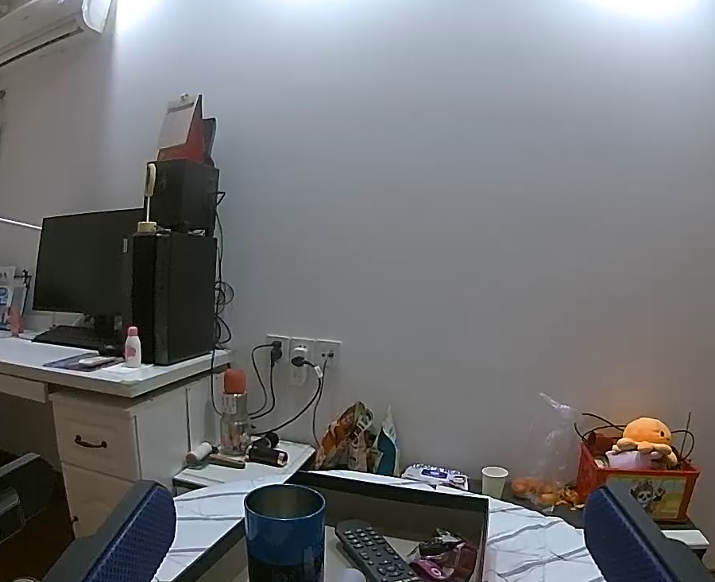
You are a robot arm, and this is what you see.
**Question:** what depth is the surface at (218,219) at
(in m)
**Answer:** 1.57 m

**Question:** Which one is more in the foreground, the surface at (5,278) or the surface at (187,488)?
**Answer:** The surface at (187,488)

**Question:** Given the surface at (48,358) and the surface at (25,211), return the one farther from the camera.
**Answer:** The surface at (25,211)

